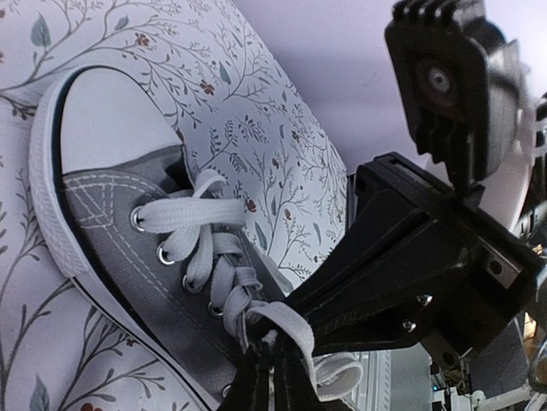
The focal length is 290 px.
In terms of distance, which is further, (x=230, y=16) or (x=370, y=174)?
(x=230, y=16)

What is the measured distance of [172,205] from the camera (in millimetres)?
96

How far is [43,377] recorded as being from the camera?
74 millimetres

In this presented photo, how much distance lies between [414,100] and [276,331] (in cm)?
8.7

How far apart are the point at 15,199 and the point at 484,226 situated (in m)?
0.194

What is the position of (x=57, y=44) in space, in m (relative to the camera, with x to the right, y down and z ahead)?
(-0.130, -0.095, 0.127)

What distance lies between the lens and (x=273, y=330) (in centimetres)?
9.4

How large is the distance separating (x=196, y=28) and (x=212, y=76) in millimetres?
73

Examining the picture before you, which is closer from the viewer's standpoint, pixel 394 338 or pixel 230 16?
pixel 394 338

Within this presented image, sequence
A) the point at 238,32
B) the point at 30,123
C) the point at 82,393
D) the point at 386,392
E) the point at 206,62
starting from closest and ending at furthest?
the point at 82,393
the point at 30,123
the point at 206,62
the point at 386,392
the point at 238,32

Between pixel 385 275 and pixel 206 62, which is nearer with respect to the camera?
pixel 385 275

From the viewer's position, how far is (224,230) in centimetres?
11.9

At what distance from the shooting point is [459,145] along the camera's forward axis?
0.235 ft

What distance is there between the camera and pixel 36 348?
7.7 centimetres

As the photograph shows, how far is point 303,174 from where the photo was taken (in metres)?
0.352

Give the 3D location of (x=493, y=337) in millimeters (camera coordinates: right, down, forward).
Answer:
(93, 57, 88)

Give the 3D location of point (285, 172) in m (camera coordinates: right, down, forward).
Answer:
(0.015, -0.031, 0.312)

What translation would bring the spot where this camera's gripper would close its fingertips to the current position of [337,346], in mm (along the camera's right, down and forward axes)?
(27, 7, 13)

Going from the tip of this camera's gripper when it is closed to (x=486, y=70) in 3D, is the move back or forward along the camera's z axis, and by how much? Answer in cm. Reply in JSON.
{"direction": "back", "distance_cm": 4.5}

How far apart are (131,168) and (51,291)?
62 mm

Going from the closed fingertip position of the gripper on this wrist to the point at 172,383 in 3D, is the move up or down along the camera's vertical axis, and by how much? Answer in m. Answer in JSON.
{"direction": "down", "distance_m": 0.038}

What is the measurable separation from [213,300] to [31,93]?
0.137 metres

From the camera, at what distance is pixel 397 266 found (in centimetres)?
9.3

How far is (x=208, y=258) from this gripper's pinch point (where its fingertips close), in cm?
4.0

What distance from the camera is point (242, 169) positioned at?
0.804 ft

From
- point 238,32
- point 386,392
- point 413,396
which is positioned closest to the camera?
point 386,392

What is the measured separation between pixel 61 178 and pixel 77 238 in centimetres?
2.2
